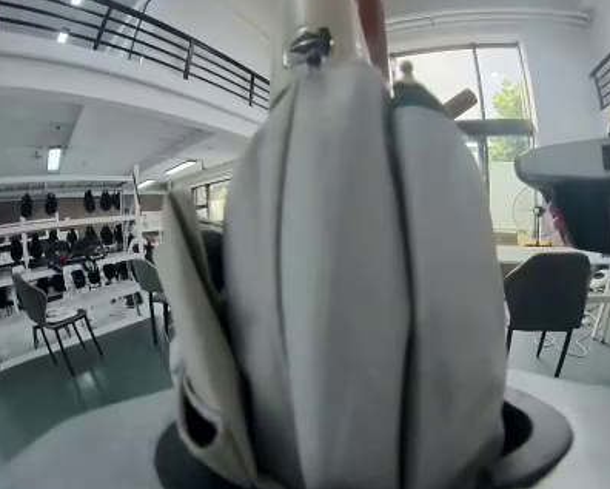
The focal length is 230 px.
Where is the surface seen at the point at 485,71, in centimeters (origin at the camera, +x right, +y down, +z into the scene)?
(316.8, -336.4, 292.3)

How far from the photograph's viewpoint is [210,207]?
6.75 m

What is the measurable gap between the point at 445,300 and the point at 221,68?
4382 millimetres

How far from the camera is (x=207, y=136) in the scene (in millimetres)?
3751

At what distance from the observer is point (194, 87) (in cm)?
265.6

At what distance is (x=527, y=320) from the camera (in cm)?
74.5

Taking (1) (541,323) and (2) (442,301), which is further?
(1) (541,323)

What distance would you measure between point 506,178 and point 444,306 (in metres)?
4.67

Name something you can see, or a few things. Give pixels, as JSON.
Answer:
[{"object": "folded pale grey umbrella", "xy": [358, 326]}]

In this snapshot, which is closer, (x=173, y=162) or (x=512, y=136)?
(x=512, y=136)

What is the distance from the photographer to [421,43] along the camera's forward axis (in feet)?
10.97

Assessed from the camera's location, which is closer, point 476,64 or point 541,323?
point 541,323

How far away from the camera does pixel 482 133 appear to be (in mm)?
3129

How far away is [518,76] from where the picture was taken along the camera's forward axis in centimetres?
261.6

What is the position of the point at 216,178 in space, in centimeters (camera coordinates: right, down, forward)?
(-246.9, -180.1, 637.6)

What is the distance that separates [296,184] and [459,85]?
16.758 feet

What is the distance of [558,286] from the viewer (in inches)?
24.19

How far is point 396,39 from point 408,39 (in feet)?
0.78
